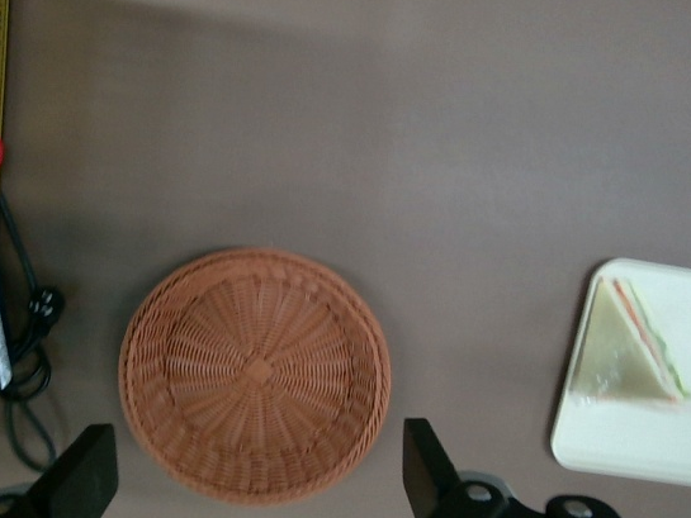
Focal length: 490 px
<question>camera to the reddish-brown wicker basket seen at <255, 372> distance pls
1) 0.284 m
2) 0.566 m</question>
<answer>2</answer>
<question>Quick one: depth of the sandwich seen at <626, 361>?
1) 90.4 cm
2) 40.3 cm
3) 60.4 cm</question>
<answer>3</answer>
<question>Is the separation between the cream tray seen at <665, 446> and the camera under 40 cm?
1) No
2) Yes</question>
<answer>1</answer>
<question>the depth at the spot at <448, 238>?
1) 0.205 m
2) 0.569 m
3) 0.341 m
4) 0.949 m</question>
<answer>2</answer>
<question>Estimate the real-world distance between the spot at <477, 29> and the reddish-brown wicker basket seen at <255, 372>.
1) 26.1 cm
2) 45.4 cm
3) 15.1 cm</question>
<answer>2</answer>
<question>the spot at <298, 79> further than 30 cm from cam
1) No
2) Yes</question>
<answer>2</answer>
